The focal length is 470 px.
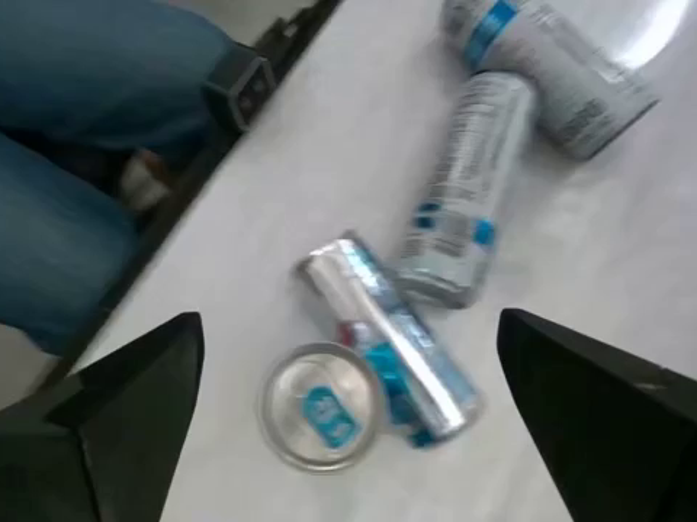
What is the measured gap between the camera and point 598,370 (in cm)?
7.9

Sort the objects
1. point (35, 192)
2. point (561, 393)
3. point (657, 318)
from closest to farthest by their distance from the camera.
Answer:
point (561, 393), point (657, 318), point (35, 192)

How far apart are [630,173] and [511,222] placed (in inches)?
3.85

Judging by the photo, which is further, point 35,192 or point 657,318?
point 35,192

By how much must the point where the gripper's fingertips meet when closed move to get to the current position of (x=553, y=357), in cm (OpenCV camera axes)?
(3.8, -0.1, -1.9)

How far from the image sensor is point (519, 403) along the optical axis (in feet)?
0.34

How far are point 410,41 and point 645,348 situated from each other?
29.0 centimetres

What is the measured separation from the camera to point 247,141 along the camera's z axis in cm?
36.8

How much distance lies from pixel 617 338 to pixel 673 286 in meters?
0.06

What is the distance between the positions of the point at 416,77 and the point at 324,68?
7.5cm

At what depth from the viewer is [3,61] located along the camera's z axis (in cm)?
37.4

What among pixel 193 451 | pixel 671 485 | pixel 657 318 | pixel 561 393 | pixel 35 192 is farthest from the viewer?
pixel 35 192

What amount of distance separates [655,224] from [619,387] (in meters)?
0.34

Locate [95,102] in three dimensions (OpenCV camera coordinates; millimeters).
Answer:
(-233, -146, 409)

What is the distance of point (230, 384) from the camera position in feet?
1.05

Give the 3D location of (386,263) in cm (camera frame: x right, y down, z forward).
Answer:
(2.7, 0.2, 34.6)

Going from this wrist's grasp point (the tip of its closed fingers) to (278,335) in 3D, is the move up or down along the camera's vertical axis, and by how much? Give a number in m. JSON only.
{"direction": "down", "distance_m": 0.035}

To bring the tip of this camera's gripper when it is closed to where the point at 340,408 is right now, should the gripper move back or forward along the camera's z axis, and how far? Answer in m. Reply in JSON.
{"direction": "forward", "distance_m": 0.086}

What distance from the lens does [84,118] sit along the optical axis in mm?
419

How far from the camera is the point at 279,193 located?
0.36 m

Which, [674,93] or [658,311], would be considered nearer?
[658,311]

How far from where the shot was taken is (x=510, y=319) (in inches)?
4.18

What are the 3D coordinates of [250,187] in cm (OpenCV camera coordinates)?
(-7.7, -5.7, 35.9)

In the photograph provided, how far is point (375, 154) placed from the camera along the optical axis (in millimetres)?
368

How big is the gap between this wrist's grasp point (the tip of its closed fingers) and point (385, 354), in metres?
0.18

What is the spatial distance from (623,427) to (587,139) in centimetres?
30.9
